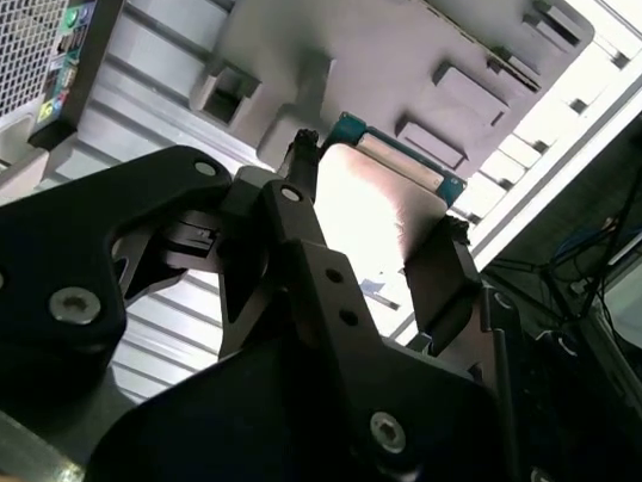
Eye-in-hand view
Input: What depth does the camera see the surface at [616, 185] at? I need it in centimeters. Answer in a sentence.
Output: The z-distance from the camera to the surface at [616, 185] is 128.8cm.
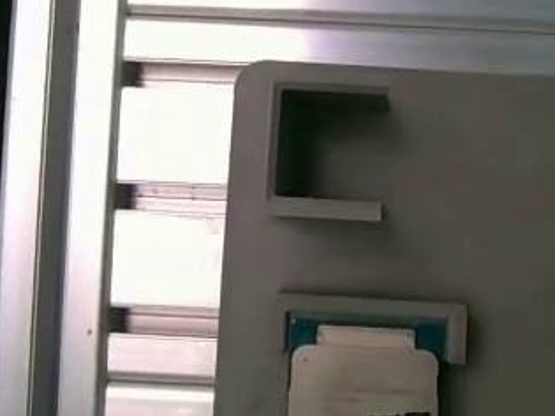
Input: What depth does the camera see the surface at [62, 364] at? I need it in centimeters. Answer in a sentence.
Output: The z-distance from the camera to the surface at [62, 364] is 23.7cm.
